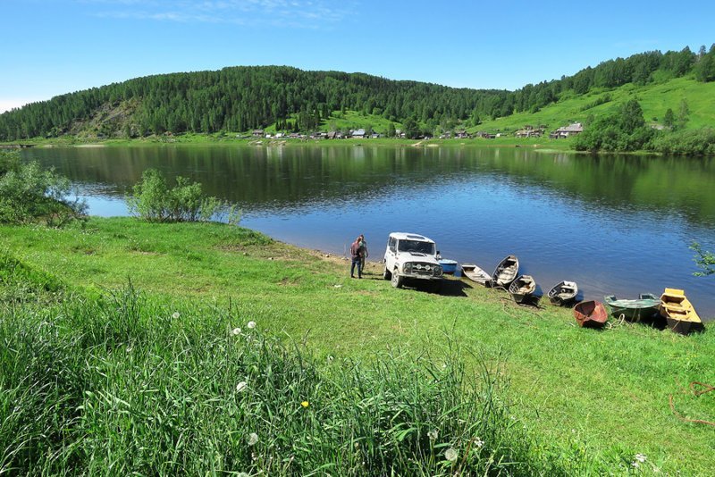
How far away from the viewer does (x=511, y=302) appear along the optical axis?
22938 millimetres

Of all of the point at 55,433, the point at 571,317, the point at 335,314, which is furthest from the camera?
the point at 571,317

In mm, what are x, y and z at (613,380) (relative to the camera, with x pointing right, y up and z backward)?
(7838, -4336, -11977)

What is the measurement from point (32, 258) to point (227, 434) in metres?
19.5

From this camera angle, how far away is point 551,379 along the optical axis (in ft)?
38.2

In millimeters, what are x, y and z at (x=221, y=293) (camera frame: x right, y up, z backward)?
(-5786, -2333, -16609)

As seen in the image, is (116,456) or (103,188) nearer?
(116,456)

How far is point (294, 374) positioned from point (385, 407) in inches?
60.0

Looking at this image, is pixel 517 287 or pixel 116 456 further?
pixel 517 287

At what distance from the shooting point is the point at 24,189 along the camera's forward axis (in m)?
28.5

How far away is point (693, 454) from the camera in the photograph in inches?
347

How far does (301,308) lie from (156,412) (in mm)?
11112

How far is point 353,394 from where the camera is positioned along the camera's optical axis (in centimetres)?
466

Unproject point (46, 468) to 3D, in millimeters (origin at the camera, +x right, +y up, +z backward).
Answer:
(-3114, -2301, -3912)

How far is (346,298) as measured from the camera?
18.1 meters

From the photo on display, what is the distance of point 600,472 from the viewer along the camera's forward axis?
241 inches

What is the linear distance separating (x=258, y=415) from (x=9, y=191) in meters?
34.0

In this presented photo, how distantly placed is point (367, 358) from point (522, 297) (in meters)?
15.1

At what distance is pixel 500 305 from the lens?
20.9m

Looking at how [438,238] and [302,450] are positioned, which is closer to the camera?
[302,450]

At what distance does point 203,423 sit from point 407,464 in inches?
88.6

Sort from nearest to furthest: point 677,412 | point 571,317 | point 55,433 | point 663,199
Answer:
point 55,433
point 677,412
point 571,317
point 663,199

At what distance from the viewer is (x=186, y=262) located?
21.2 metres
